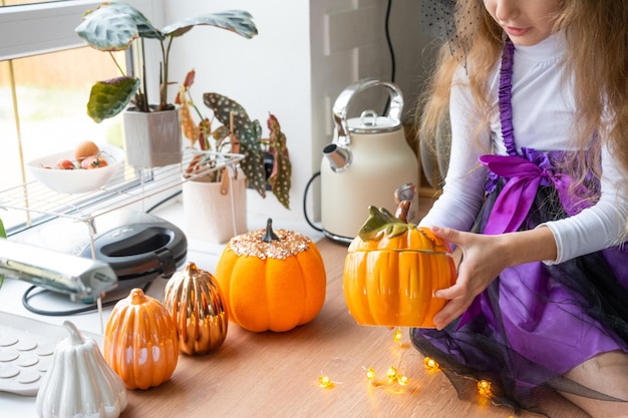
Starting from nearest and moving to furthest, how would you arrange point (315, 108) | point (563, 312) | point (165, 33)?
1. point (563, 312)
2. point (165, 33)
3. point (315, 108)

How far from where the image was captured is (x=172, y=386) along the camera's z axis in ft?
3.52

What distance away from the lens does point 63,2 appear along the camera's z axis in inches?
56.4

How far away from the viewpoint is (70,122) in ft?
5.08

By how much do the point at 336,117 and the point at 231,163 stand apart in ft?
0.65

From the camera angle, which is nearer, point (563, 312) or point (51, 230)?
point (563, 312)

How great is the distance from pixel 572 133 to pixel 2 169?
36.8 inches

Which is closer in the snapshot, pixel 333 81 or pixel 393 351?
pixel 393 351

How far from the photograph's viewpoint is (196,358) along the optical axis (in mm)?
1146

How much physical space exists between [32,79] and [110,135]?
0.24m

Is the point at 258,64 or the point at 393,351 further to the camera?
the point at 258,64

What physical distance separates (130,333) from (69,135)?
0.65 metres

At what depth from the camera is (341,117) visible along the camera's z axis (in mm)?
1412

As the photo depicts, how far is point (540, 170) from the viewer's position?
1144mm

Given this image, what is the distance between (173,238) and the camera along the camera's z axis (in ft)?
4.35

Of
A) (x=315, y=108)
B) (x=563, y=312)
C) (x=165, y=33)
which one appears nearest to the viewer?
(x=563, y=312)

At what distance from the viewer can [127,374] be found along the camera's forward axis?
1.04m

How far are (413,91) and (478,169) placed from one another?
689 millimetres

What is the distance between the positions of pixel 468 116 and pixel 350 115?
0.46 meters

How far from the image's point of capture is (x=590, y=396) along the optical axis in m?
0.99

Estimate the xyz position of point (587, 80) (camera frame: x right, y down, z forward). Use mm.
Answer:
(352, -165, 1062)

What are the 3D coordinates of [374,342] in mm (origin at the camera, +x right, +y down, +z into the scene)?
(88, 193, 1190)

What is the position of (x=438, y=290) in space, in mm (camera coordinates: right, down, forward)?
(145, 94, 959)
